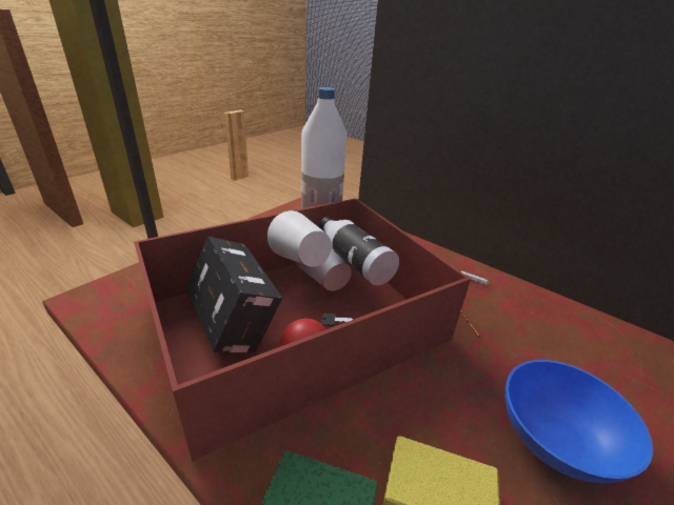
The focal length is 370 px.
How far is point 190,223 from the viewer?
2.24 m

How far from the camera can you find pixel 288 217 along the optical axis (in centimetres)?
60.9

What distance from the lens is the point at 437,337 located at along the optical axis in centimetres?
56.3

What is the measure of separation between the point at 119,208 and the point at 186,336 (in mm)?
1960

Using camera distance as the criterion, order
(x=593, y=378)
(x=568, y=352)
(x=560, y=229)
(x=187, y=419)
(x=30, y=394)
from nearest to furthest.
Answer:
1. (x=187, y=419)
2. (x=593, y=378)
3. (x=568, y=352)
4. (x=560, y=229)
5. (x=30, y=394)

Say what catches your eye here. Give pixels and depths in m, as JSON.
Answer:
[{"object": "bottle", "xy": [323, 153], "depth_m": 0.698}, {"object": "bowl", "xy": [576, 422], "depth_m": 0.473}, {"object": "box", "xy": [232, 297], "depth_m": 0.487}]

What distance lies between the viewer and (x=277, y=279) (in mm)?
693

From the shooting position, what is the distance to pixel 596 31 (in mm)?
725

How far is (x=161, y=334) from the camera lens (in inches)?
15.92

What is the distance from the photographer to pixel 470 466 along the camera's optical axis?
38.4 centimetres

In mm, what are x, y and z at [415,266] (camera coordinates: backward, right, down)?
(-621, 131, 24)

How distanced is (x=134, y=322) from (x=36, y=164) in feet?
6.95

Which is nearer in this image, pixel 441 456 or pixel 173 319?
pixel 441 456

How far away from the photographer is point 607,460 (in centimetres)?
42.5

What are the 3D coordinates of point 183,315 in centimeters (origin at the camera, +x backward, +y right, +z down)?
(-59.8, -24.7, 10.1)

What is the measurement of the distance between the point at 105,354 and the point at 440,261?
0.51 metres

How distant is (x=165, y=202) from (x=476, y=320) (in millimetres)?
2325

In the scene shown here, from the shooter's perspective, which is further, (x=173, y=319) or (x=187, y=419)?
(x=173, y=319)
